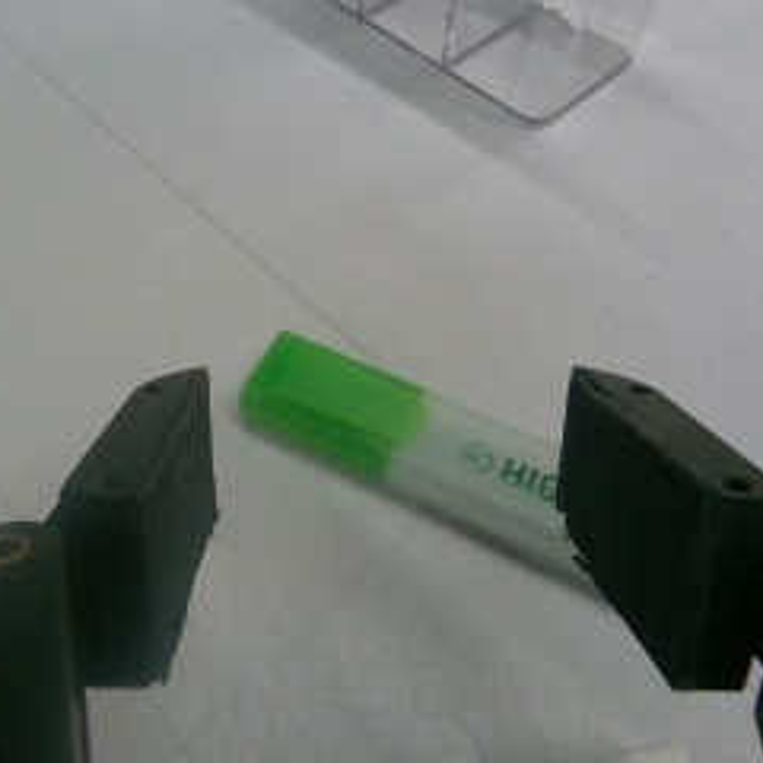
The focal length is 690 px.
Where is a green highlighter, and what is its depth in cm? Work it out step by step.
Pixel: (446, 456)
Edges: (398, 490), (443, 399)
Size in the image = √((443 - 398)² + (490 - 399)²) = 102 px
Actual size ≈ 2.4 cm
Distance from the camera = focal length · actual size / size in the image = 690 · 2.4 / 102 = 16.2 cm
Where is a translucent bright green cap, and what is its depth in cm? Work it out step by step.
Pixel: (319, 398)
Edges: (256, 368), (412, 439)
Size in the image = √((412 - 256)² + (439 - 368)²) = 171 px
Actual size ≈ 4.1 cm
Distance from the camera = focal length · actual size / size in the image = 690 · 4.1 / 171 = 16.5 cm
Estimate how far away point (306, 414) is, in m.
0.161
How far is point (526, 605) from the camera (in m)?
0.151
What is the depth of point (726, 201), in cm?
21.3
